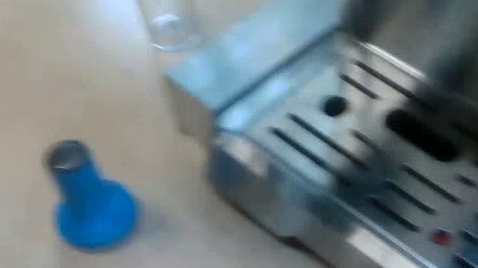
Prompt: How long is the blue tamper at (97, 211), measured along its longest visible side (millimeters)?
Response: Around 70 mm long.

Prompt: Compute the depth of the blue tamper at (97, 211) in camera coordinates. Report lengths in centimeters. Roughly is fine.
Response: The camera is 41 cm from the blue tamper at (97, 211).

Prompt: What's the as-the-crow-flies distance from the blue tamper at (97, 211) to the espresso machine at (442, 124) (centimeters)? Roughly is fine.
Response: Roughly 22 cm in a straight line.

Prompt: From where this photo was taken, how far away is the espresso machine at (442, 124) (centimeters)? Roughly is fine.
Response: 42 cm from the camera.

